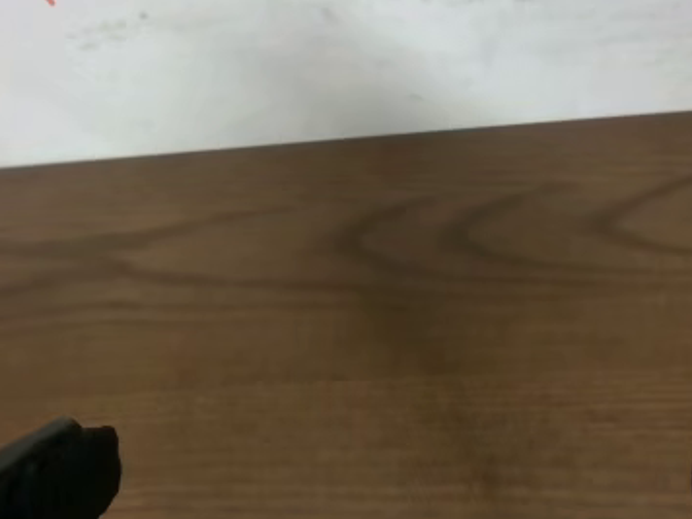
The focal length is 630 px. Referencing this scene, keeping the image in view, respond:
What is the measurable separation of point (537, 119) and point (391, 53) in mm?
148

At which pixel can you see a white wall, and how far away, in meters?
(407, 0), 0.421 meters

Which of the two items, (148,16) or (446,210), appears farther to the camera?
(446,210)

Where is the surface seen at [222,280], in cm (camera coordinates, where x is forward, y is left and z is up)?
(50.4, 9.4, -1.6)

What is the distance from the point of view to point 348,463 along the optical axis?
424 millimetres

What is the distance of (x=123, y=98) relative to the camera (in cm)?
51.1

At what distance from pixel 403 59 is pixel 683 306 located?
27.4cm

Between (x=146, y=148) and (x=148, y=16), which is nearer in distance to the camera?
(x=148, y=16)

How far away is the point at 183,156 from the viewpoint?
56.8 cm

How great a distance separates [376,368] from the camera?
0.451m

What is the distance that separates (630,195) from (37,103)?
47.6cm

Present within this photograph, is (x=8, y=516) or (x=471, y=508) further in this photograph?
(x=471, y=508)

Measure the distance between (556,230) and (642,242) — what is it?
0.213 ft

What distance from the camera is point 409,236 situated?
49.7cm

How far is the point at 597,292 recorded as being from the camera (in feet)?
1.477

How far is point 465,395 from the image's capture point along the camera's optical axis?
1.416ft

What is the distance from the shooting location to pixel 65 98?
1.681ft

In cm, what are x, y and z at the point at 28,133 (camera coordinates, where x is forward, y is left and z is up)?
(54.9, 26.3, 10.6)
